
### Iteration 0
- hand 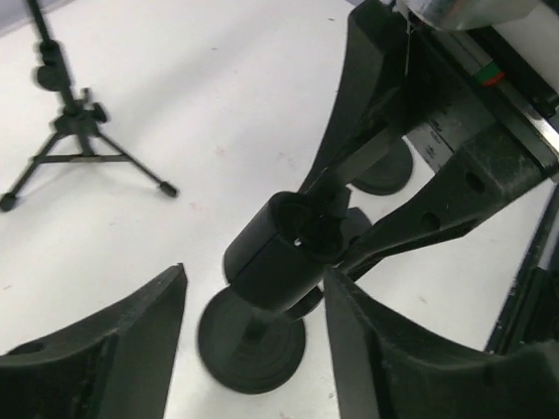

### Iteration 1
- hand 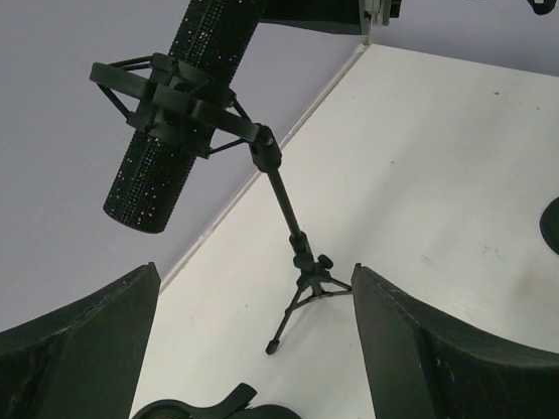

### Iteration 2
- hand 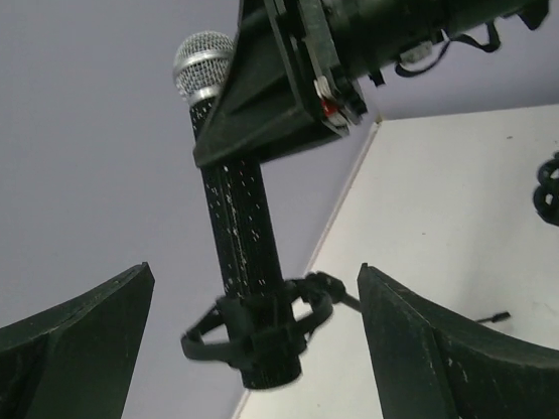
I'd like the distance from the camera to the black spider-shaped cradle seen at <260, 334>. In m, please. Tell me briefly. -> About 0.230 m from the camera.
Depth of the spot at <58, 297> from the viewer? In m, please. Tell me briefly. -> 0.487 m, roughly.
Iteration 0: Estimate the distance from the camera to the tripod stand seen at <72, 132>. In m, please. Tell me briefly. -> Estimated at 0.385 m.
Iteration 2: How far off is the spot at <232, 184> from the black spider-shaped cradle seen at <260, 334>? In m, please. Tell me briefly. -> Roughly 0.093 m in a straight line.
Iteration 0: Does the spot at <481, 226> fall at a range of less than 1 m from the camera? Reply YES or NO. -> YES
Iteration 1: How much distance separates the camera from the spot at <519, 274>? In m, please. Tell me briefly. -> It's roughly 0.494 m from the lens.
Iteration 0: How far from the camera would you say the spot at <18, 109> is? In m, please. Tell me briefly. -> 0.462 m or so.
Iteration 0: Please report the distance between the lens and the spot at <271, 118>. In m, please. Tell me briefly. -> The spot at <271, 118> sits about 0.535 m away.
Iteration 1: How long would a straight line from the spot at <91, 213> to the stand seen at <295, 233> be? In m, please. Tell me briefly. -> It's about 0.276 m.
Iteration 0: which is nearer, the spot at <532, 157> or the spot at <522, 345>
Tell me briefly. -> The spot at <532, 157>, I think.
